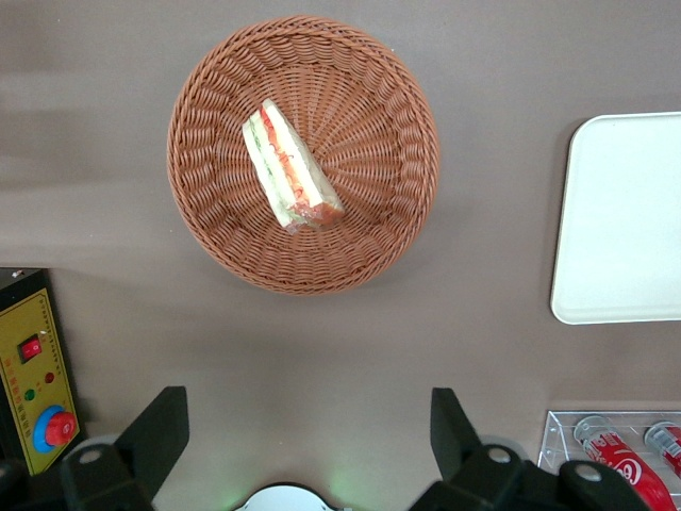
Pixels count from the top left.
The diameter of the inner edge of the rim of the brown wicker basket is 0.27 metres.
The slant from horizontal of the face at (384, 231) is 59°.
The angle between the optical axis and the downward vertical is 18°.
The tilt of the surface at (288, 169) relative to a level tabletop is 45°.
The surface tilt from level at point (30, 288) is 89°.
